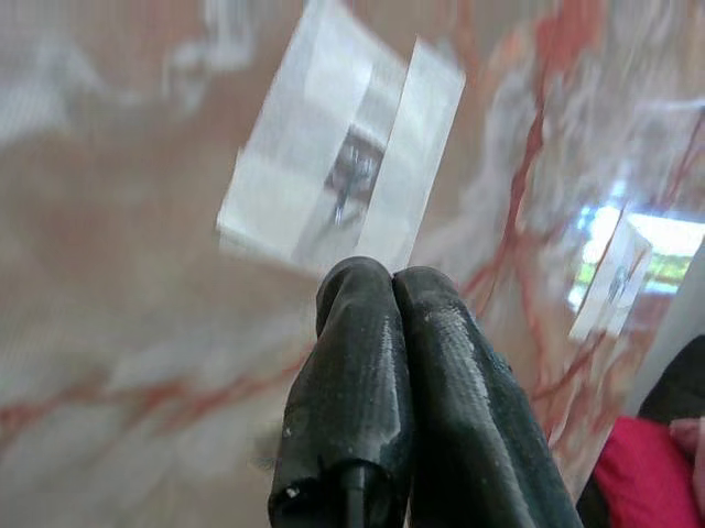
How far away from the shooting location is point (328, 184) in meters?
0.169

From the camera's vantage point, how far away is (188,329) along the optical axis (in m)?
0.150

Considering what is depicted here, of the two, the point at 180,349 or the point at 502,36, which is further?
the point at 502,36

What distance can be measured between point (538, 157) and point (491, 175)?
0.045 meters

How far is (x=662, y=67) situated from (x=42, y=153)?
39.0cm

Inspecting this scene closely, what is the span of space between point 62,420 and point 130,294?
0.043 meters

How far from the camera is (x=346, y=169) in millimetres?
172

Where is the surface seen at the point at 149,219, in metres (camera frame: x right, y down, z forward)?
(-0.060, -0.012, 0.134)

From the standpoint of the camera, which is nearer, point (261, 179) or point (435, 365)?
point (435, 365)

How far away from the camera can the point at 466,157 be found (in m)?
0.217

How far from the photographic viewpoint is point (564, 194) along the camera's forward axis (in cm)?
29.0

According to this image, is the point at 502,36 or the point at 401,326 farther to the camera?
the point at 502,36

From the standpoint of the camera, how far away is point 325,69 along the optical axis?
0.156m

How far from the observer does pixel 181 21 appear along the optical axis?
0.126 metres

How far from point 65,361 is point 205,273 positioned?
1.87 inches

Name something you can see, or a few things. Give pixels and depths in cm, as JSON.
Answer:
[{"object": "blurred taped hook", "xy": [349, 176], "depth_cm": 17.4}]

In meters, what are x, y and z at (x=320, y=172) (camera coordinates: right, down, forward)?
(-0.010, -0.033, 0.166)

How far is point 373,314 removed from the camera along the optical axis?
0.218 feet
